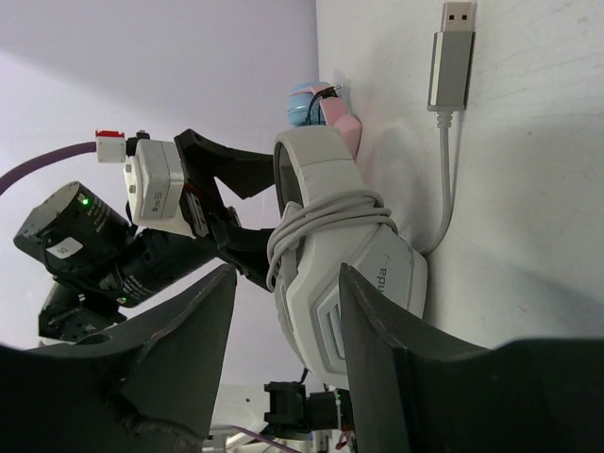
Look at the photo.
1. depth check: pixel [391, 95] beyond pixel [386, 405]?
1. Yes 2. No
1
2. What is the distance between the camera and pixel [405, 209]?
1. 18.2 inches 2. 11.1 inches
2
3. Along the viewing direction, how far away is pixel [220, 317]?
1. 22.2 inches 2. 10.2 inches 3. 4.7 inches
3
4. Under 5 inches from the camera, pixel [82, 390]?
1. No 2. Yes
2
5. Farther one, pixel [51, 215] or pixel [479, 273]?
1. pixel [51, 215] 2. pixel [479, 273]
1
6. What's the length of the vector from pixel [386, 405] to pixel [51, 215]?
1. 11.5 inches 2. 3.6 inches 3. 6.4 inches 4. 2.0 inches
1
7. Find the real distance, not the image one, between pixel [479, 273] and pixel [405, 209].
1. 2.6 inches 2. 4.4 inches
2
